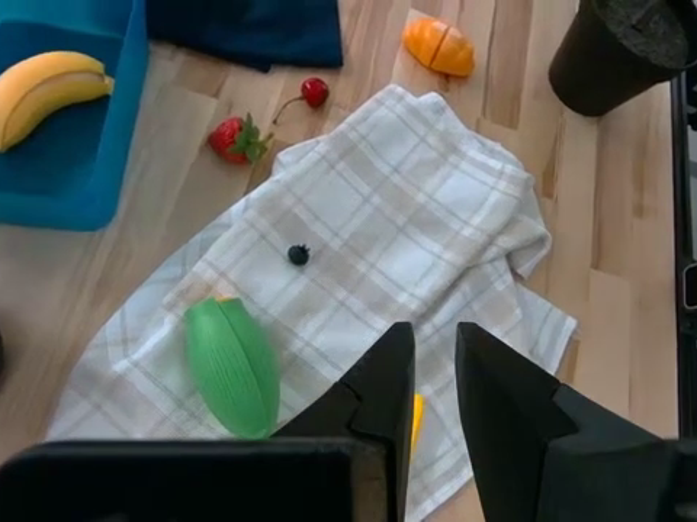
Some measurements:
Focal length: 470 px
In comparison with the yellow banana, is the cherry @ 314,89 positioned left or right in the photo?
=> right
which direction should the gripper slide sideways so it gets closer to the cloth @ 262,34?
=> left
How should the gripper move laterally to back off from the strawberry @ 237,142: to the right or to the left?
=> right
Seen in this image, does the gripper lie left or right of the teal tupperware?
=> right
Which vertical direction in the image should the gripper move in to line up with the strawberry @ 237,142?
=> up
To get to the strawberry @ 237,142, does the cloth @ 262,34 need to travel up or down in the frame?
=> down
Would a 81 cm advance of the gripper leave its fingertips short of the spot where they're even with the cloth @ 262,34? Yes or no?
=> no
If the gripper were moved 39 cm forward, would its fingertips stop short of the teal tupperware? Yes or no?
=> no
